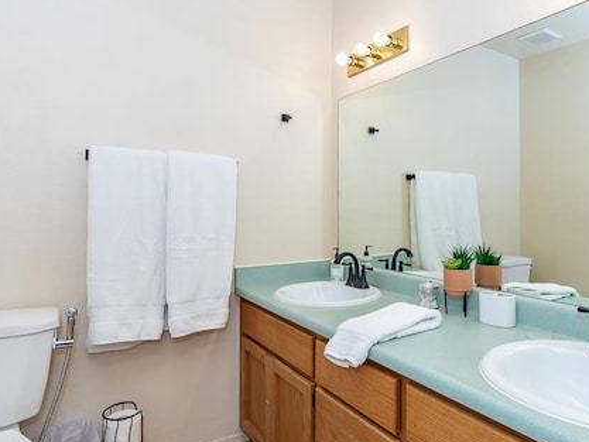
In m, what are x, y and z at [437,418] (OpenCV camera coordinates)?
(0.33, 0.45, 0.95)

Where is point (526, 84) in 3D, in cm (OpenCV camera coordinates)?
(80, -47, 134)

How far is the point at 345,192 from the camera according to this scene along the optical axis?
2.31 metres

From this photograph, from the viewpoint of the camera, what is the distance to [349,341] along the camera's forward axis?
120 cm

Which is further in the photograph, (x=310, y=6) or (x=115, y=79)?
(x=310, y=6)

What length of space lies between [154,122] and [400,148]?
112cm

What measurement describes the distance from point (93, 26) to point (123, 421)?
63.4 inches

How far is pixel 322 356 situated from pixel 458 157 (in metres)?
0.93

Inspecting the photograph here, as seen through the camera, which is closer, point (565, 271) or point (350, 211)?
point (565, 271)

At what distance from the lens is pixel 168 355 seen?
206 centimetres

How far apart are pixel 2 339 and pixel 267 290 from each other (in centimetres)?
95

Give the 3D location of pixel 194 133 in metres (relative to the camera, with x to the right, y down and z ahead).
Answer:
(-0.45, -0.41, 2.05)

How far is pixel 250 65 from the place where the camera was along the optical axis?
7.11 ft

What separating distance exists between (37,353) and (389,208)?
1.51 metres

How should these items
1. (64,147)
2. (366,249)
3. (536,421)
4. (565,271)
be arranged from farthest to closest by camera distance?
(366,249) → (64,147) → (565,271) → (536,421)

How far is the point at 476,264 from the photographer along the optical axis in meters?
1.50

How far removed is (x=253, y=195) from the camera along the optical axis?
219 cm

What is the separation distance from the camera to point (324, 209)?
239 centimetres

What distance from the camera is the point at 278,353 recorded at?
5.70 feet

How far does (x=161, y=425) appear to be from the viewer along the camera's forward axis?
2.06 metres

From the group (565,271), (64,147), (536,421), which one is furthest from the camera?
(64,147)

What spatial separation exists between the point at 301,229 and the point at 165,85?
0.96 meters

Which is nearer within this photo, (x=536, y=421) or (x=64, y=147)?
(x=536, y=421)
